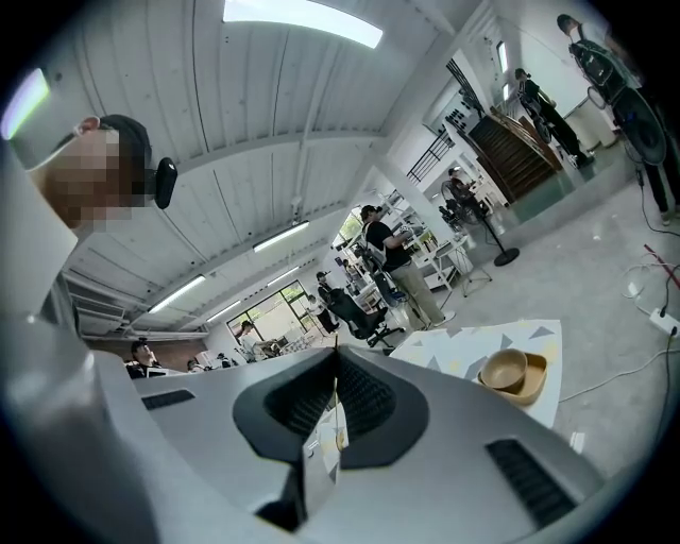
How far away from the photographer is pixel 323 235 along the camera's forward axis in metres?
5.025

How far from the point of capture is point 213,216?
188.2cm

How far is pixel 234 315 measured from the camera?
412.0cm

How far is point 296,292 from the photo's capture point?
4.549 metres

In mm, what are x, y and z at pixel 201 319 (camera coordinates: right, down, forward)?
(-4079, 1489, 3744)

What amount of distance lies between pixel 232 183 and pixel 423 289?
2697 millimetres

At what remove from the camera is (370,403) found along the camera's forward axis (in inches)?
2.98

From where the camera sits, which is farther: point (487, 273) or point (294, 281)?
point (294, 281)

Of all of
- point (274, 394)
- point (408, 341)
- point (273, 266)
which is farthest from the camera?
point (273, 266)

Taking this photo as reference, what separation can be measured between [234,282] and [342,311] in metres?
3.490

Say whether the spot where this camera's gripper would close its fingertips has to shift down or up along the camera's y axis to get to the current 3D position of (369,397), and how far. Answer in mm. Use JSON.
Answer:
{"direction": "down", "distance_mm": 21}

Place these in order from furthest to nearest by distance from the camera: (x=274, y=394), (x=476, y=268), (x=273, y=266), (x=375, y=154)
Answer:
(x=273, y=266) > (x=375, y=154) > (x=476, y=268) > (x=274, y=394)

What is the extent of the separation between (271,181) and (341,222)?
2.770 m

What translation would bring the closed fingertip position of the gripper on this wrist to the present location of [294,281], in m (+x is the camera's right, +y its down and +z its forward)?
(-1.335, 0.311, 4.576)

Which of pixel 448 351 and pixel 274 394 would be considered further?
pixel 448 351

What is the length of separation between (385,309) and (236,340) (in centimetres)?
452.1

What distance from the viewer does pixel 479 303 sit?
152.6 cm

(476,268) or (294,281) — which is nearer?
(476,268)

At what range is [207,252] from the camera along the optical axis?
7.780 feet

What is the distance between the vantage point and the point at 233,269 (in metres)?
3.408

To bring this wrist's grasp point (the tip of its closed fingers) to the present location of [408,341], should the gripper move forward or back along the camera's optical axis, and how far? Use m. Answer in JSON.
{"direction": "forward", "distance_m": 0.658}

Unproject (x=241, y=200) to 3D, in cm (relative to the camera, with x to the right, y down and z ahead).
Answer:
(-143.5, -100.7, 203.1)

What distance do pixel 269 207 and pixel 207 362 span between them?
5.067m

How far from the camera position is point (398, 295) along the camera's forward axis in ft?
6.051

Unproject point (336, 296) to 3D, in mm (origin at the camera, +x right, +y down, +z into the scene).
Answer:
(-45, 377, 2125)

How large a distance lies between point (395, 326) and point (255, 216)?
3077mm

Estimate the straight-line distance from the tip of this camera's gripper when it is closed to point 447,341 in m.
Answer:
0.682
